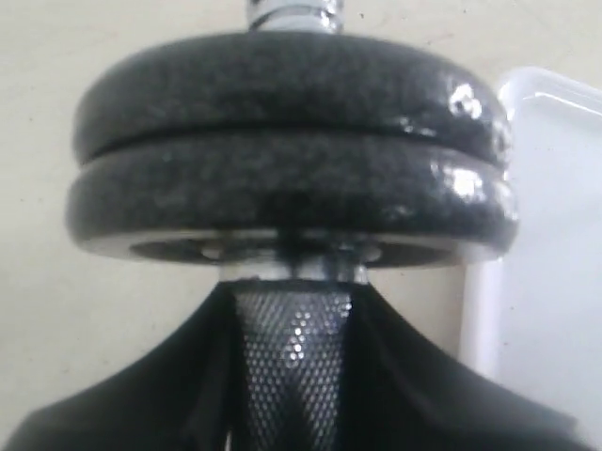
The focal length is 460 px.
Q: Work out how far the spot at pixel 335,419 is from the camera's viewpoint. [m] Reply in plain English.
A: The camera is 0.088 metres from the spot at pixel 335,419.
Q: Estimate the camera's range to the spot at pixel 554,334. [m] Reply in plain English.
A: I'd say 0.198 metres.
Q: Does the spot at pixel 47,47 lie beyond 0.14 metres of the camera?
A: yes
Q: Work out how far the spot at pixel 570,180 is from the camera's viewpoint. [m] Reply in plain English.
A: That's 0.231 metres.
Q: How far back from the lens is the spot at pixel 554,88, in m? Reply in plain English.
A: 0.252 metres or so.
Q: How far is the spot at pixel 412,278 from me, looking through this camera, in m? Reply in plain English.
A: About 0.198 metres from the camera.
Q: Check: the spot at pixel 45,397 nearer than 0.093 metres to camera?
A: no
